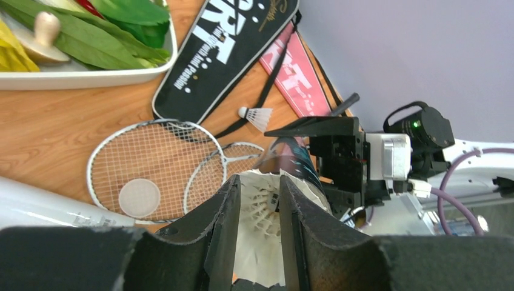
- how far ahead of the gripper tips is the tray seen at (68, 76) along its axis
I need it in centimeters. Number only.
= 25.4
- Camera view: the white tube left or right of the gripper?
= left
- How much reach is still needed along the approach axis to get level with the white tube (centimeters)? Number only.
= 7.3
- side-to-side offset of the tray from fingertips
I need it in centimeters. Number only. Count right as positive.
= -29.5
